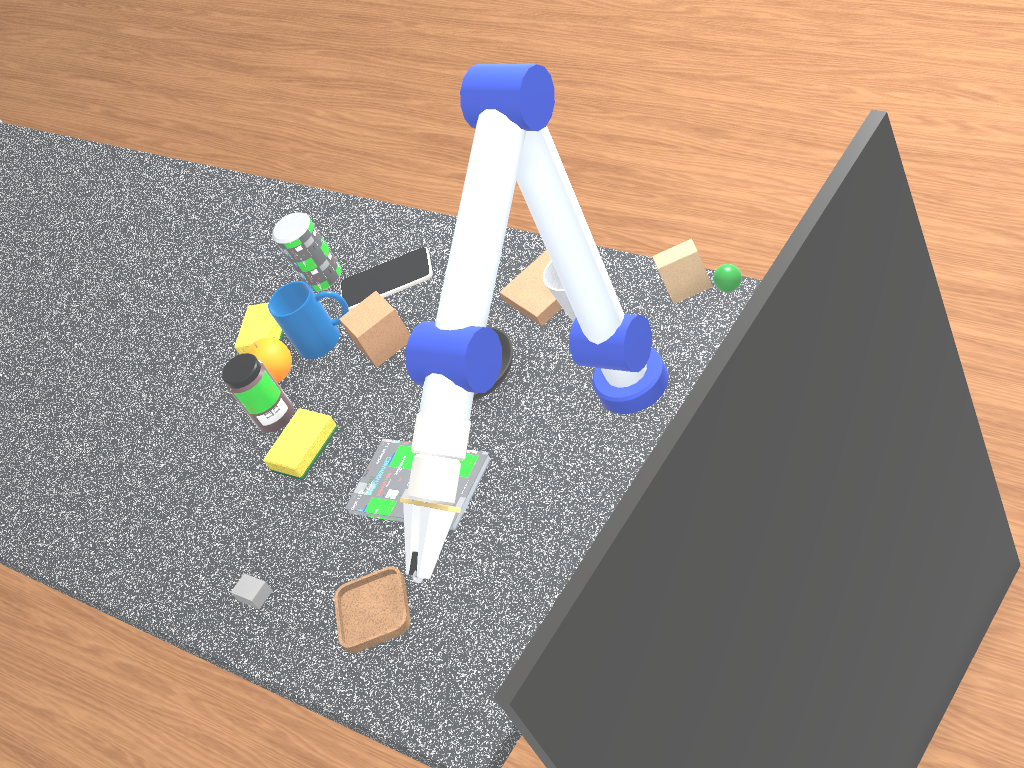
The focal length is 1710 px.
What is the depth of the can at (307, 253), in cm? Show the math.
Real size ~ 13.2 cm
Edges: (283, 217), (329, 286)
Apparent size = sqrt((329 - 283)**2 + (286 - 217)**2) = 83 px
Depth = focal length * real size / apparent size = 1710 * 13.2 / 83 = 272.0 cm
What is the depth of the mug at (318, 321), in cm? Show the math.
Real size ~ 11.8 cm
Edges: (290, 282), (335, 345)
Apparent size = sqrt((335 - 290)**2 + (345 - 282)**2) = 77 px
Depth = focal length * real size / apparent size = 1710 * 11.8 / 77 = 262.1 cm
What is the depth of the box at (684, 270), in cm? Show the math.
Real size ~ 5.7 cm
Edges: (663, 280), (701, 263)
Apparent size = sqrt((701 - 663)**2 + (280 - 263)**2) = 42 px
Depth = focal length * real size / apparent size = 1710 * 5.7 / 42 = 232.1 cm
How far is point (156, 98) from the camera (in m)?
4.50
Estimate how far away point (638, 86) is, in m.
3.77
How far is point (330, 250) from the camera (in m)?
2.73
